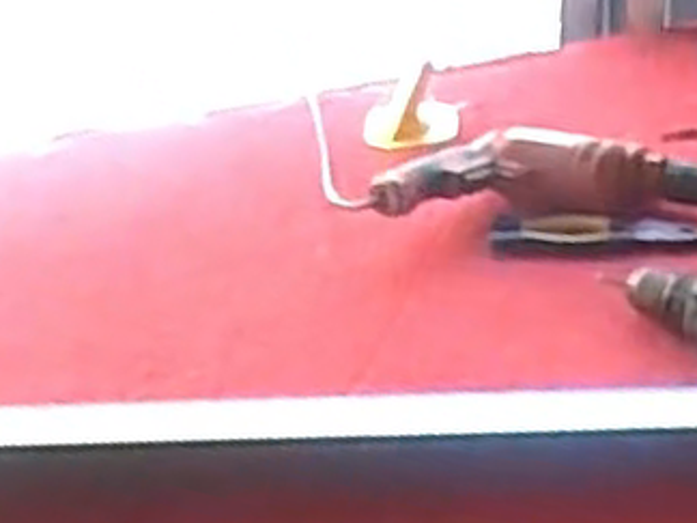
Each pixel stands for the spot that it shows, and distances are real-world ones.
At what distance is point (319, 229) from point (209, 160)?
0.20 meters

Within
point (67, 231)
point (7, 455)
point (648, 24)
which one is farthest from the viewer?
point (648, 24)

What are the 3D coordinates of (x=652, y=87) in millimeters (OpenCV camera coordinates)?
(307, -176, 1455)

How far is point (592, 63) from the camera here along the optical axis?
4.963 feet

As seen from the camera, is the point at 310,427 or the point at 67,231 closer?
the point at 310,427

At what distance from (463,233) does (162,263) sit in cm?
26.1

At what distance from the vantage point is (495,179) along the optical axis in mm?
1248

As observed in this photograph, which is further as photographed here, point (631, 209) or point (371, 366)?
point (631, 209)

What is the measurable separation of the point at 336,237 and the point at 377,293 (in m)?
0.09

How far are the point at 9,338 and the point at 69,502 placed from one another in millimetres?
263

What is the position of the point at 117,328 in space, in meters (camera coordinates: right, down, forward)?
(-0.181, 0.052, 1.202)

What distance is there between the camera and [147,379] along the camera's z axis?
1.12 meters

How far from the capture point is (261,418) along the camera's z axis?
1009 millimetres

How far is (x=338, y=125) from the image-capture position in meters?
1.43

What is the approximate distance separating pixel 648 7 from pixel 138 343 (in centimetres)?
72.4

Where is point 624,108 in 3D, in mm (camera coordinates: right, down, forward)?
(272, -151, 1422)

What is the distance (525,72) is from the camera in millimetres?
1514

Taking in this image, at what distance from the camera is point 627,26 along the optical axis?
158.8cm

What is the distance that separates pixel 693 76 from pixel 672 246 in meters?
0.32

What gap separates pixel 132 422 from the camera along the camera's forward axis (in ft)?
3.32

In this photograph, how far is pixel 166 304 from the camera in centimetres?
122.6

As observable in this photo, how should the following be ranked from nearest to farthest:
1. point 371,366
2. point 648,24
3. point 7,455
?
point 7,455 → point 371,366 → point 648,24
